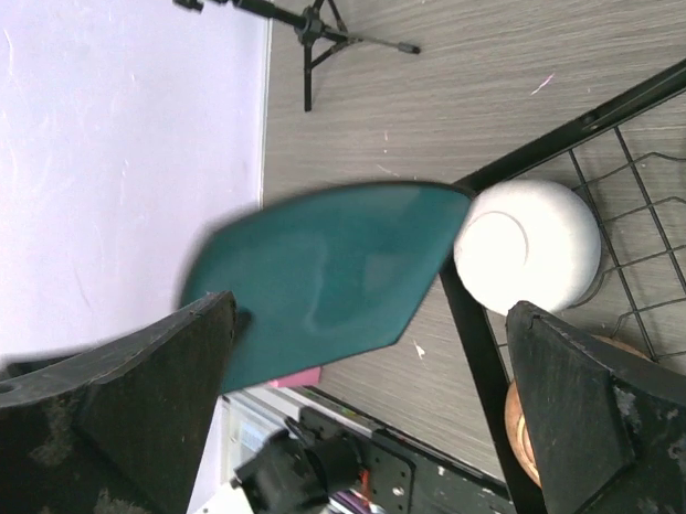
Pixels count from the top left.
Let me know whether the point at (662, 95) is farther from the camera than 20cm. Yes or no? yes
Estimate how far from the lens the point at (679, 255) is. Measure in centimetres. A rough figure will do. 33cm
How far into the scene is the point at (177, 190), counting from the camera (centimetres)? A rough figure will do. 73cm
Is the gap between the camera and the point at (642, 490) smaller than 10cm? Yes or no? yes
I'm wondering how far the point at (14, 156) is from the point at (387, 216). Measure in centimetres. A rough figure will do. 54cm
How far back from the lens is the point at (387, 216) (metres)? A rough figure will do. 0.26m
